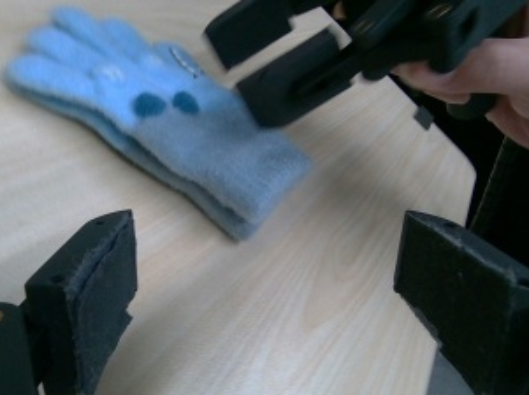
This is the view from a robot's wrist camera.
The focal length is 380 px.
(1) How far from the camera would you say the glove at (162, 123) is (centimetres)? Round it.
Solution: Approx. 16 cm.
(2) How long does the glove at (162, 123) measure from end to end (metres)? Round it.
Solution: Approx. 0.13 m.
